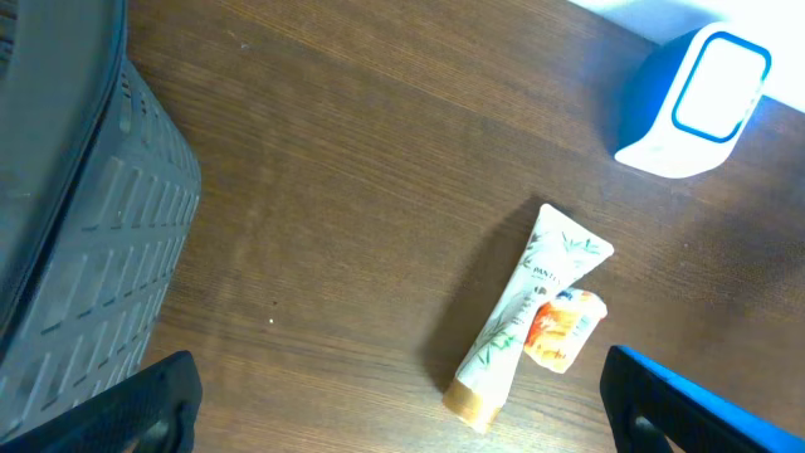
Question: For the next grasp on the tan cap, shift left or shift right?
Answer: right

Question: For the next grasp on the grey basket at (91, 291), shift left or shift right?
Answer: left

Question: Give me the depth of the tan cap. (in cm) Number only.
Answer: 35.1

